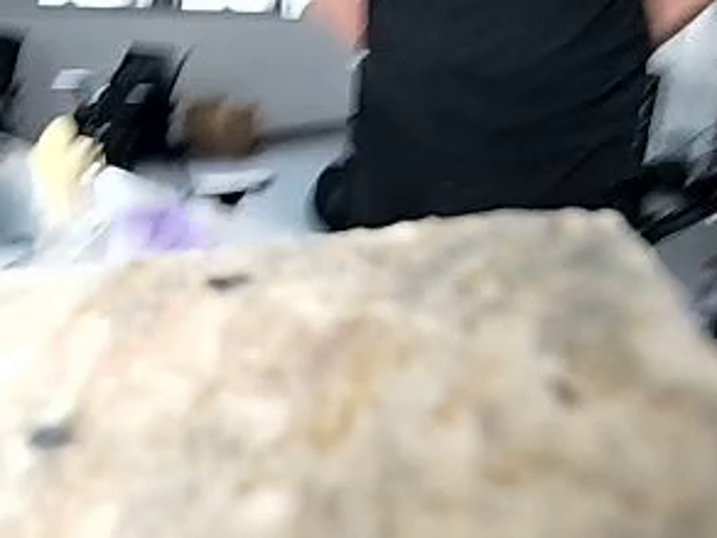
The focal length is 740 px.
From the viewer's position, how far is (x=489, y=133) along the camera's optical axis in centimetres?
94.9

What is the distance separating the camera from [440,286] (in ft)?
0.25

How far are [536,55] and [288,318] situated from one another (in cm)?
89.9

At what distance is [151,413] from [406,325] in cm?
2.5

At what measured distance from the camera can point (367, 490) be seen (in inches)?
2.24

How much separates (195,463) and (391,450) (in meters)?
0.02

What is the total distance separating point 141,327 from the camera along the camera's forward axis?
0.07 metres

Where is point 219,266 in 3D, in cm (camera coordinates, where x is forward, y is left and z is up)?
(7.9, 1.5, 0.0)

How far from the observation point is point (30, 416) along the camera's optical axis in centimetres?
6.1

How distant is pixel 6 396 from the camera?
0.204 ft

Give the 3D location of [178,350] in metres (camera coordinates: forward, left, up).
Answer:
(0.068, 0.017, -0.008)

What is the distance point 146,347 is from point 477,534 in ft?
0.11

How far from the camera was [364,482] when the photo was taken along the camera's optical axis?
58mm

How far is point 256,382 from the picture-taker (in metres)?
0.07

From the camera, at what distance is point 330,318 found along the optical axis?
0.07 m

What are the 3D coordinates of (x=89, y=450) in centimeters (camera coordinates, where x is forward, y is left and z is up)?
(5.8, 2.2, -1.5)

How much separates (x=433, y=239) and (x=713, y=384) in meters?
0.03

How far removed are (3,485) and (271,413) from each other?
22mm
